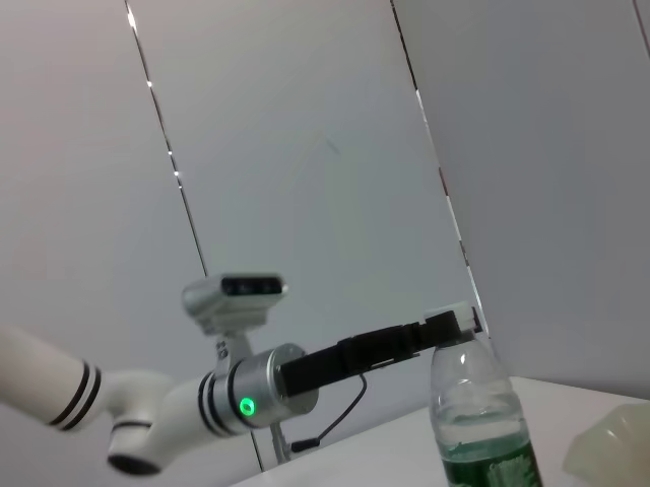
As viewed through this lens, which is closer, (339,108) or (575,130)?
(575,130)

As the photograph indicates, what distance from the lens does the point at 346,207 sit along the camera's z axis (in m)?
0.94

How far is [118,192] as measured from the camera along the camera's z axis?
838 mm

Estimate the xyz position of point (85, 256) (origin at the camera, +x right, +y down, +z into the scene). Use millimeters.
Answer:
(-325, 15, 819)

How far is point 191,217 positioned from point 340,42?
361 mm

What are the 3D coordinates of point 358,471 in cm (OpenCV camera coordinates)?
(3.2, 27.6, 75.4)

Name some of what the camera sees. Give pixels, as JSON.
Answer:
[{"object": "bottle", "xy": [478, 427]}]

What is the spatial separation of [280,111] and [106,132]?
0.25 m

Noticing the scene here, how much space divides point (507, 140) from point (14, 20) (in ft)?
2.22

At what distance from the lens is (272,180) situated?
90.6 centimetres

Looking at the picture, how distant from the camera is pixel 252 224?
2.925 feet

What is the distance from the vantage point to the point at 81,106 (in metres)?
0.83

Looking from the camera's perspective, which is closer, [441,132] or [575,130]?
[575,130]

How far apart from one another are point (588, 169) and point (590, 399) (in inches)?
11.33

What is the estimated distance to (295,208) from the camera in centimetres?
91.4

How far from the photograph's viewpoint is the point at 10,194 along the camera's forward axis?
31.38 inches

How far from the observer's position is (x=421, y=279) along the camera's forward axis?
3.190 feet
